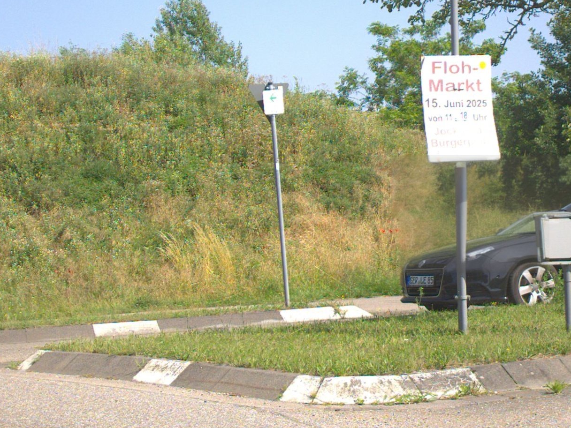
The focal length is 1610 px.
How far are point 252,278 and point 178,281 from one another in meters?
1.18

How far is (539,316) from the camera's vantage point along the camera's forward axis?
14283 mm

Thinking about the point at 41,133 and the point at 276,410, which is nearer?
the point at 276,410

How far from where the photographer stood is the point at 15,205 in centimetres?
2694

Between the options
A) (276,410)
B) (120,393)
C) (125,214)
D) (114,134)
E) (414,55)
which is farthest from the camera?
(414,55)

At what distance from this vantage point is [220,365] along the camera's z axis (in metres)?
11.7

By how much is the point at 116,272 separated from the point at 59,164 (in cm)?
367

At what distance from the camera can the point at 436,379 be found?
10.5 m

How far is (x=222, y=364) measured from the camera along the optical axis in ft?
38.4

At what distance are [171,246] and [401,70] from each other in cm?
2864

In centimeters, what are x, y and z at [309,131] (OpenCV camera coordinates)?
(46, -156, 3039)

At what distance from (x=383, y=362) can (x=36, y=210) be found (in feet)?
55.4

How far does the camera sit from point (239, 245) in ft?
87.3

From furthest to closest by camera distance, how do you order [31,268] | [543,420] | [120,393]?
1. [31,268]
2. [120,393]
3. [543,420]

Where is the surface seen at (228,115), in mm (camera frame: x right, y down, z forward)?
(-1078, -1874, 30561)

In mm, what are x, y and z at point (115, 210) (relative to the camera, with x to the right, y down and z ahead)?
(-2891, -59, 27316)

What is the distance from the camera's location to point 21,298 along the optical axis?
949 inches

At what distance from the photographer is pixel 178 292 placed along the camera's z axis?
24486mm

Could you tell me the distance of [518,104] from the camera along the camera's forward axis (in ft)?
147

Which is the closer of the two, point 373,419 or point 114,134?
point 373,419

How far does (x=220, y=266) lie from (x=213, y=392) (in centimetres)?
1383

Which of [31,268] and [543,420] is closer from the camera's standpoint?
[543,420]

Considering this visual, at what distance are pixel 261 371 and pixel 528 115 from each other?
1331 inches
